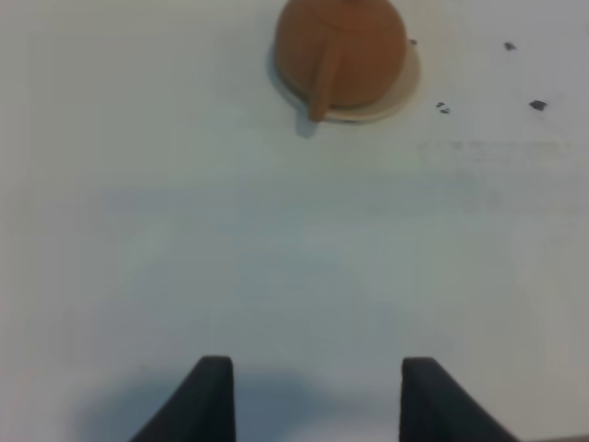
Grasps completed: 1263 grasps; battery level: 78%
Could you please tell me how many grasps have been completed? 1263 grasps have been completed.
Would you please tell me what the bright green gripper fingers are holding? The gripper fingers are actually dark rather than bright green, and nothing can be seen between them.
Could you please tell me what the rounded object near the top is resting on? It is resting on a pale, round base on the whitish surface.
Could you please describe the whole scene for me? A rounded brown object with a protruding part rests on a pale, round base on a whitish surface, near the top of the view. A few small dark marks or bits are scattered to its right. Two dark gripper fingers reach in from the bottom edge.
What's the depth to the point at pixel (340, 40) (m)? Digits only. 0.396
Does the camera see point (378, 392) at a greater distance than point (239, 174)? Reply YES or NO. NO
